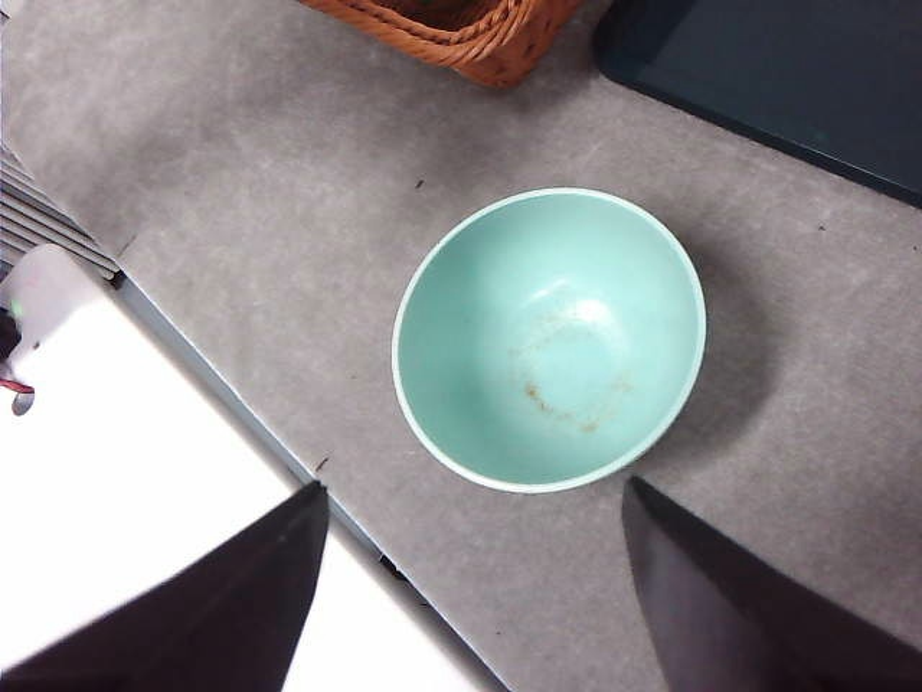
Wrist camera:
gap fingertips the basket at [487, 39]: 9.2 in
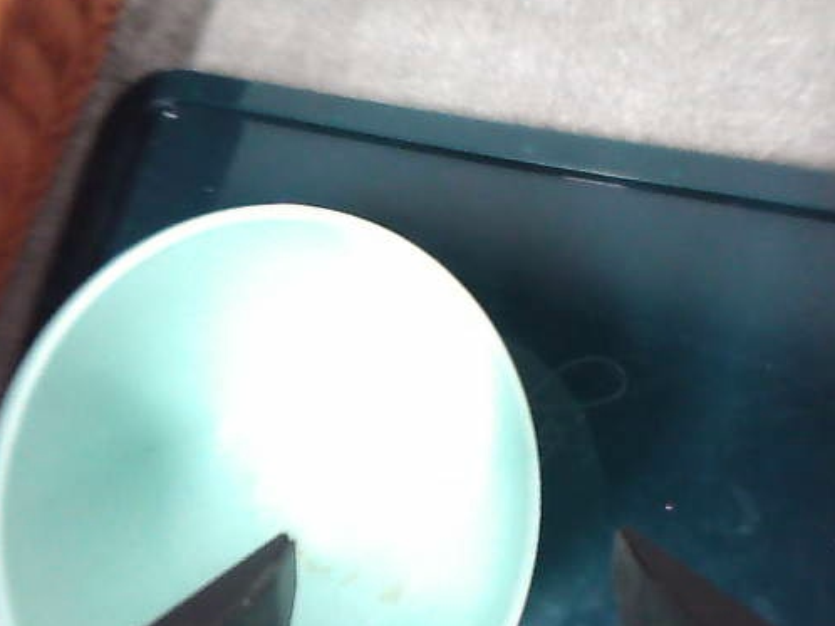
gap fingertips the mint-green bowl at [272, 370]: 3.9 in
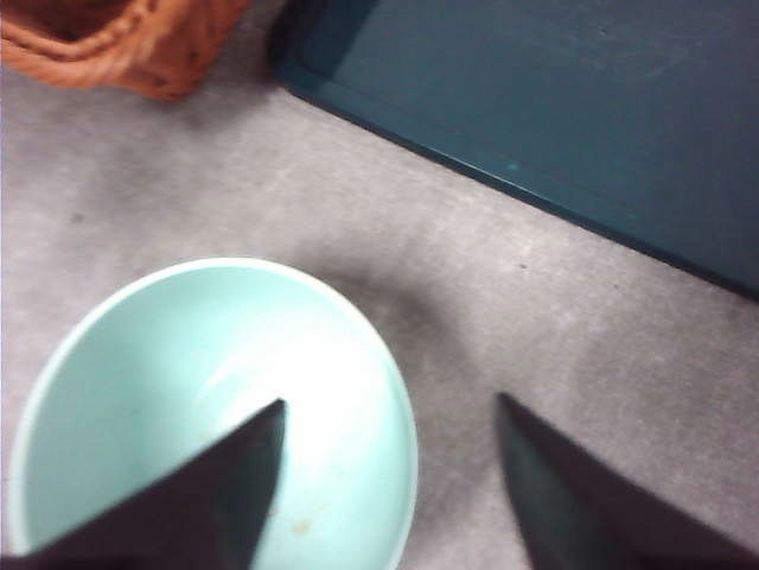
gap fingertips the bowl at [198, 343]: 4.2 in
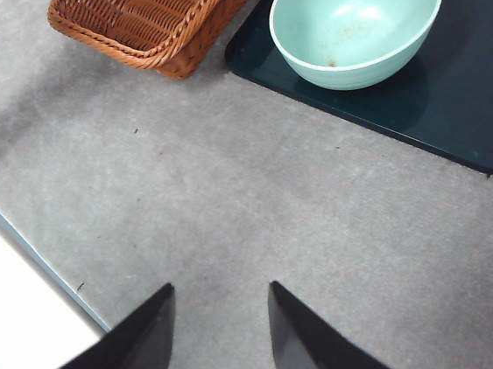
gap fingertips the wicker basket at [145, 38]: 14.9 in
